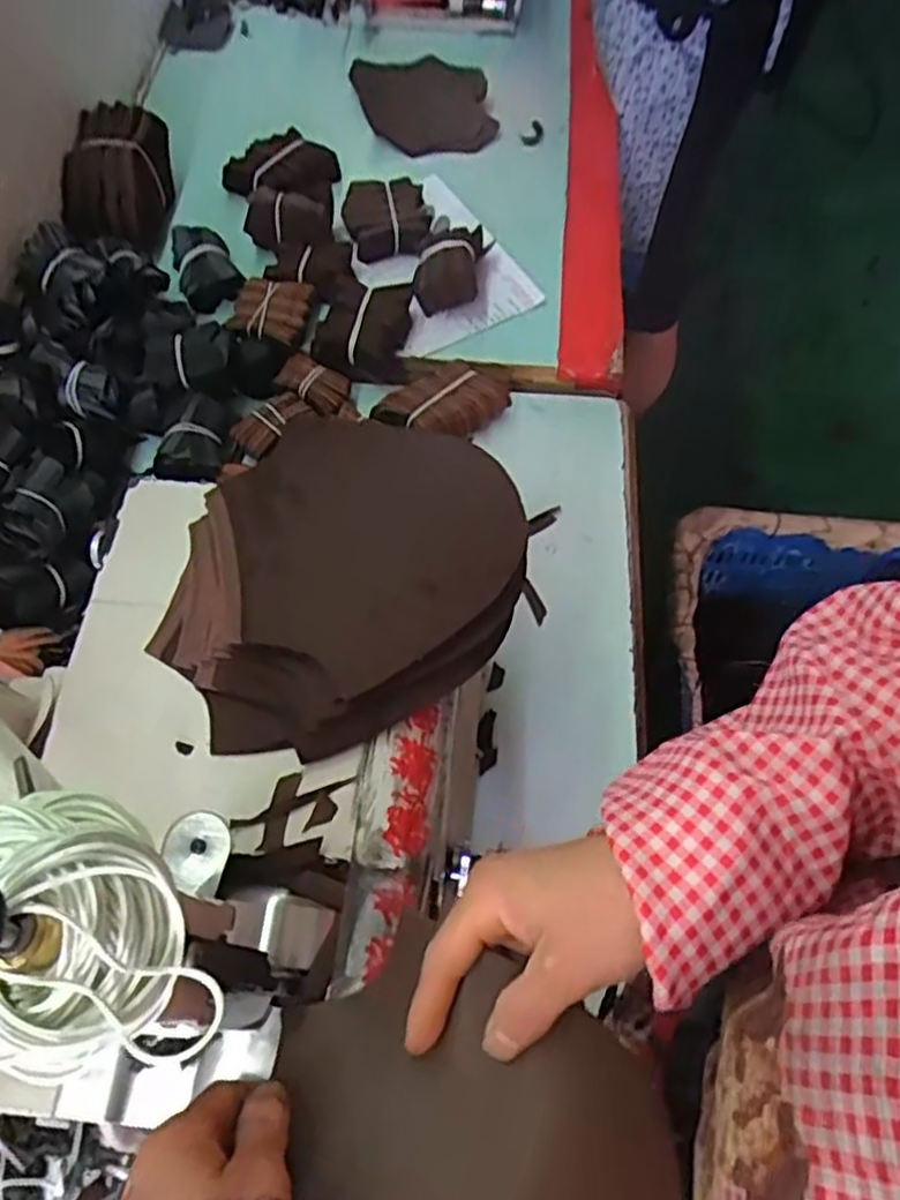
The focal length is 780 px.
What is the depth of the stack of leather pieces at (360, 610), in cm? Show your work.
Endpoints: (173, 593), (521, 593)
Physical span ~ 20.3 cm
Span in the image = 521 - 173 = 348 px
Depth = focal length * physical span / span in the image = 780 * 20.3 / 348 = 45.5 cm
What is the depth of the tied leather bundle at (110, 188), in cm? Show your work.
Endpoints: (136, 105), (137, 252)
Physical span ~ 14.2 cm
Span in the image = sqrt((137 - 136)**2 + (252 - 105)**2) = 147 px
Depth = focal length * physical span / span in the image = 780 * 14.2 / 147 = 75.3 cm
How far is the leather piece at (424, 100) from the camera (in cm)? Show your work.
Endpoints: (350, 83), (487, 83)
Physical span ~ 14.8 cm
Span in the image = 487 - 350 = 137 px
Depth = focal length * physical span / span in the image = 780 * 14.8 / 137 = 84.3 cm
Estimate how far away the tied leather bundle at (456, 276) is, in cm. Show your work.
Endpoints: (456, 226), (430, 317)
Physical span ~ 8.9 cm
Span in the image = sqrt((456 - 430)**2 + (317 - 226)**2) = 95 px
Depth = focal length * physical span / span in the image = 780 * 8.9 / 95 = 73.1 cm
